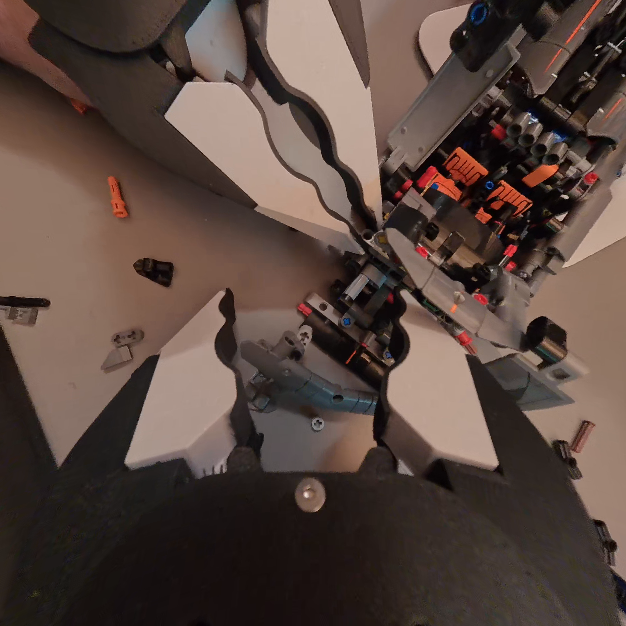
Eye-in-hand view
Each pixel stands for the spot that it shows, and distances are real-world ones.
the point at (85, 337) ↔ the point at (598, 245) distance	36.1 cm
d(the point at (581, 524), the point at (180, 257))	18.9 cm
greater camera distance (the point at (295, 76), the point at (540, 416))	The point at (540, 416)
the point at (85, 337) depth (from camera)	14.8 cm
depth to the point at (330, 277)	17.5 cm
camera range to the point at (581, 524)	4.9 cm
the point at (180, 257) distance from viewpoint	16.2 cm
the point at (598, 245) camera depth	20.5 cm
